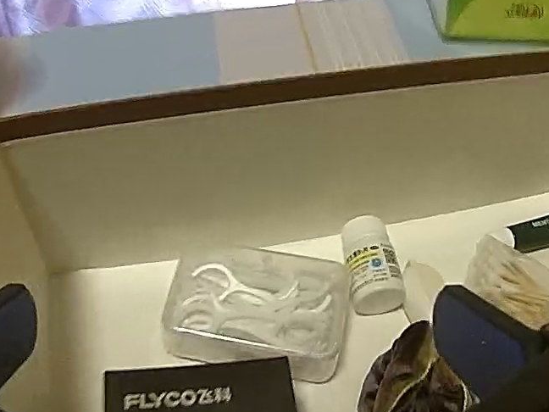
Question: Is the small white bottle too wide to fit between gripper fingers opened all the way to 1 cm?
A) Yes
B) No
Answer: A)

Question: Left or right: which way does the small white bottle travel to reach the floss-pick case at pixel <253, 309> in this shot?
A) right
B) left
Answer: B)

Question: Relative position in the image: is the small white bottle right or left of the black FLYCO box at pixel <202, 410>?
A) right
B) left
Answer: A)

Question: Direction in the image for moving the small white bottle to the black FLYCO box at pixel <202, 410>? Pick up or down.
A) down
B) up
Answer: A)

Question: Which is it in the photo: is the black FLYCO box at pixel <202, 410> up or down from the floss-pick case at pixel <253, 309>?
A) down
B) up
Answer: A)

